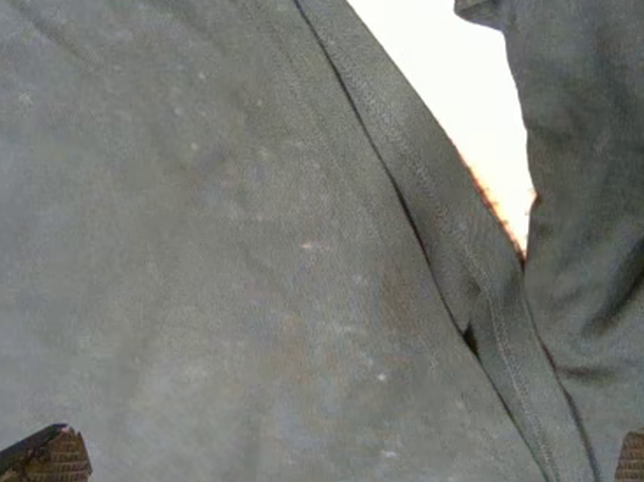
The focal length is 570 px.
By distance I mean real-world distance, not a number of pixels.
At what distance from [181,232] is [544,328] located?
0.173 metres

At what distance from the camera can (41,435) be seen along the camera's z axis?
0.286ft

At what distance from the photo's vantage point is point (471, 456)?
0.896ft

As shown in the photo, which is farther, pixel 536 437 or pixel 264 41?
pixel 536 437

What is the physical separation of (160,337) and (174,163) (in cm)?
9.7

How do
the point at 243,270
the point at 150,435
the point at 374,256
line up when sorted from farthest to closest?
the point at 150,435
the point at 243,270
the point at 374,256

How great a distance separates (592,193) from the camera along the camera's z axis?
212 millimetres

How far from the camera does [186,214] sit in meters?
0.276

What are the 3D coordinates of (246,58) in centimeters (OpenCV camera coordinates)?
(-3.1, -7.6, 24.1)

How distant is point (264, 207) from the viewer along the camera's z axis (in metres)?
0.262

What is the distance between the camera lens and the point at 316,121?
24.0cm

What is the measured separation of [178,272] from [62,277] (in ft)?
0.238

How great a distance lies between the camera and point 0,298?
1.093 feet

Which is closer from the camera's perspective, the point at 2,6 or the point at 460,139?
the point at 460,139

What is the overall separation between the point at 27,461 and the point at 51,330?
0.897 feet

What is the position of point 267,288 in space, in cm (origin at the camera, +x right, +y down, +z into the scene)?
(-2.6, 2.3, 27.6)

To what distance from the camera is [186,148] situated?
0.263m

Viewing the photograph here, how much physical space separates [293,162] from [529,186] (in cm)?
9.9

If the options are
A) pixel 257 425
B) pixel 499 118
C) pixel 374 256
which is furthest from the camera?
pixel 257 425

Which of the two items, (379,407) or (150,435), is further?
(150,435)

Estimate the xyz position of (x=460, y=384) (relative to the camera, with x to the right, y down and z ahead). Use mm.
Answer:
(65, 67, 262)

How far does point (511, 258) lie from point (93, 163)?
20.1cm

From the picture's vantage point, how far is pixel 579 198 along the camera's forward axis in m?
0.214
